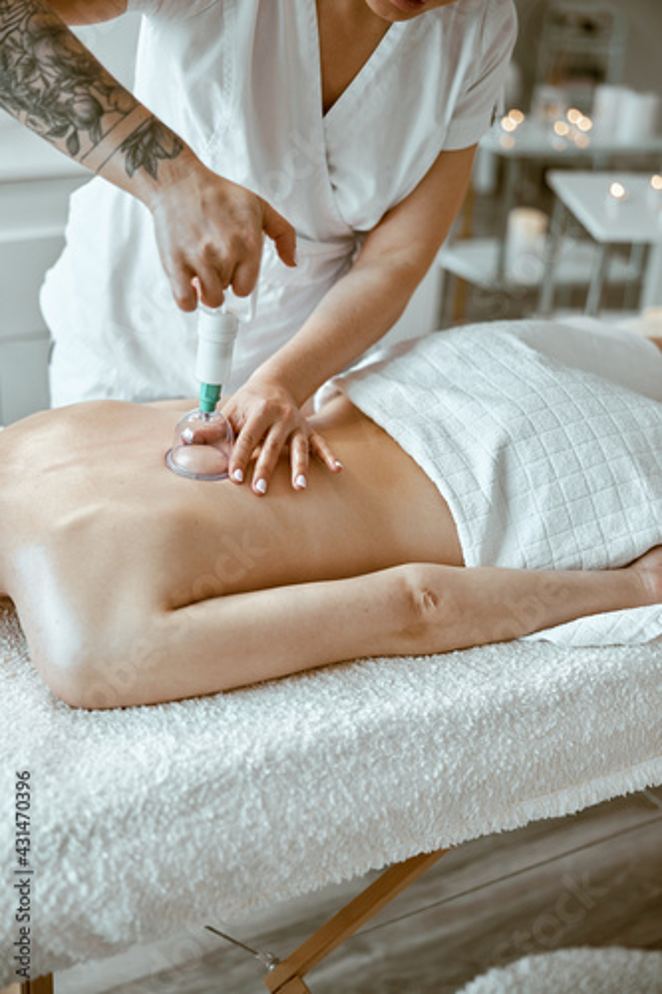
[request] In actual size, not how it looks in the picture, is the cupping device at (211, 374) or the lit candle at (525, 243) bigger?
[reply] cupping device
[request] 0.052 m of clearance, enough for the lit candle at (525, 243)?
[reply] No.
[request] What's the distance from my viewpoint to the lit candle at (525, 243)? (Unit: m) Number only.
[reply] 3.58
